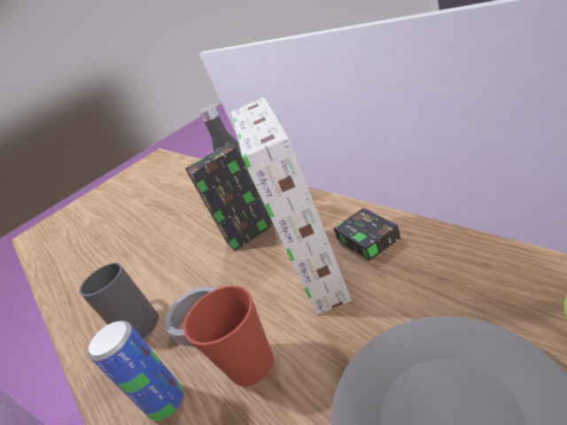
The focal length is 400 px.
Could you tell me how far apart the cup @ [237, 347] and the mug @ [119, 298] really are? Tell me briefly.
The cup @ [237, 347] and the mug @ [119, 298] are 9.8 in apart.

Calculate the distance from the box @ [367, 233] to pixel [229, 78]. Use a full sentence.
The real-world distance between the box @ [367, 233] and pixel [229, 78] is approximately 39.9 in.

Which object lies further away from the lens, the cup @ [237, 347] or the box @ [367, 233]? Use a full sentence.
Comparing the cup @ [237, 347] with the box @ [367, 233], the object at greater depth is the box.

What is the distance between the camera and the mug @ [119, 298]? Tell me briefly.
Measured from the camera, the mug @ [119, 298] is 23.8 in away.

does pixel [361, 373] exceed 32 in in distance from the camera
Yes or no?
No.

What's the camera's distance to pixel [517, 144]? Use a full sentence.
From where the picture was taken, pixel [517, 144] is about 31.2 in away.

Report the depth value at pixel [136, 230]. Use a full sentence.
As far as I can tell, pixel [136, 230] is 38.3 in from the camera.

